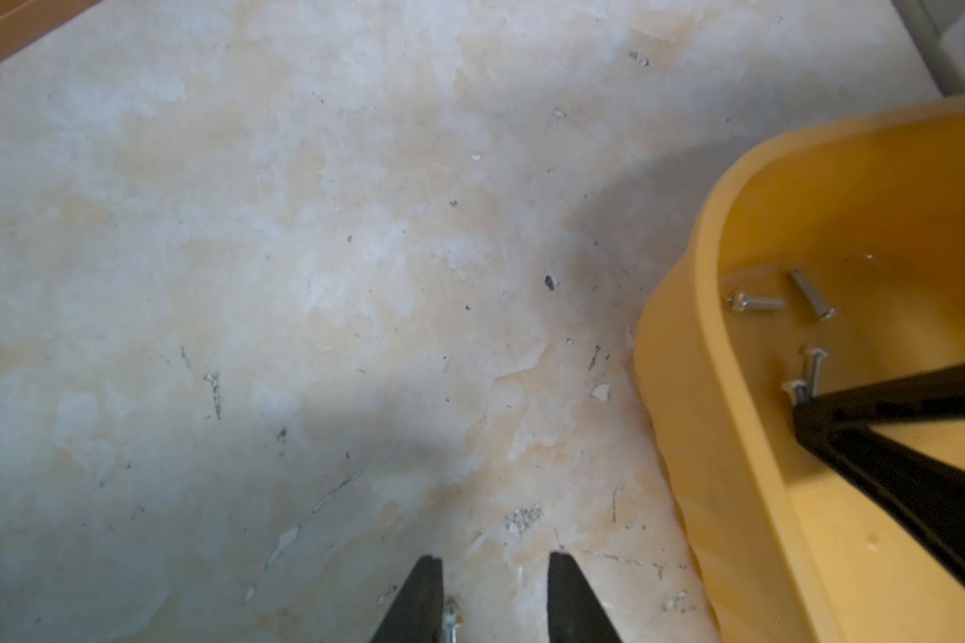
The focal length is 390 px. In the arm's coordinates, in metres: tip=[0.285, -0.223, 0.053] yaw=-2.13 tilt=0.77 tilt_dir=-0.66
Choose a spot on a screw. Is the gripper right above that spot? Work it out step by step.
Screw: at (739, 302)
Where the gripper would land: (499, 543)
Error right in the image ≈ 0.097 m
Error up in the image ≈ 0.084 m
Image right, in the arm's axes = (cos(yaw), sin(yaw)) = (cos(-2.13), sin(-2.13)) = (-0.531, -0.848)
Image up, in the arm's axes = (-sin(yaw), cos(yaw)) = (0.848, -0.531)
Move = error right × image right + error up × image up = 0.097 × (-0.531, -0.848) + 0.084 × (0.848, -0.531) = (0.020, -0.127) m
Goal = tip + move = (0.285, -0.223) + (0.020, -0.127) = (0.305, -0.350) m
Length of the move = √(0.020² + (-0.127)²) = 0.129 m
Lined up (within 0.02 m)? 0.129 ≥ 0.02, so no
